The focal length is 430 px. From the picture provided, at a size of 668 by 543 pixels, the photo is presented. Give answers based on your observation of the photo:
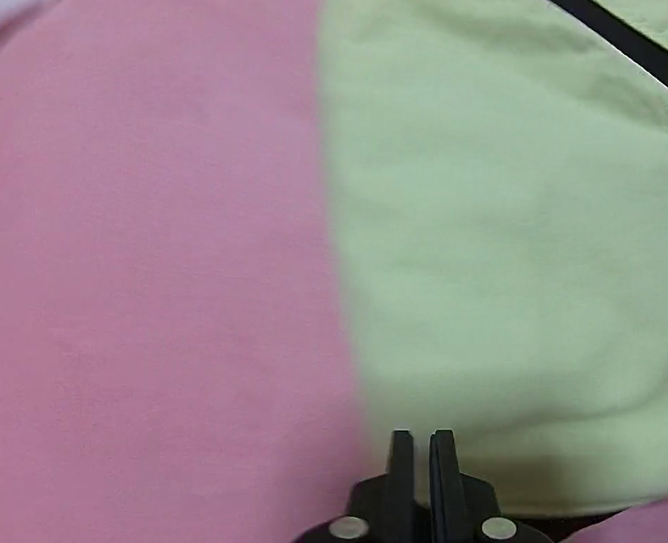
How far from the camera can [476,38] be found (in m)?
0.181

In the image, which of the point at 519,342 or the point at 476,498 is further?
the point at 519,342

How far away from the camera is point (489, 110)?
167mm

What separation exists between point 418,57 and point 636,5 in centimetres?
15.8

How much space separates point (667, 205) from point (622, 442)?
106 mm

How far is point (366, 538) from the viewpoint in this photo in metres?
0.072

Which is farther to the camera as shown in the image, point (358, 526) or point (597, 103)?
point (597, 103)

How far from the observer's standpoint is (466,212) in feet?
0.506

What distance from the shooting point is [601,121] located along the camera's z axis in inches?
6.29

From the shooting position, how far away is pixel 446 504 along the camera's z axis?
0.262 ft

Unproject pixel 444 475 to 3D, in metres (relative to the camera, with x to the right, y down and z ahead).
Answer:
(0.025, 0.048, 0.090)

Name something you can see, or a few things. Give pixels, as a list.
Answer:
- pink plush bed cover [136,283]

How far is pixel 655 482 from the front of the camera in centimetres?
12.4

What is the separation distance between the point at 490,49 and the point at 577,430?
6.85 inches

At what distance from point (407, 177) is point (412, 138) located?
0.019m

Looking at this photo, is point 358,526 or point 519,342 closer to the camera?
point 358,526

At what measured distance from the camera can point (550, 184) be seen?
0.153m

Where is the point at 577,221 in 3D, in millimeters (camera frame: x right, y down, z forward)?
(94, -23, 149)
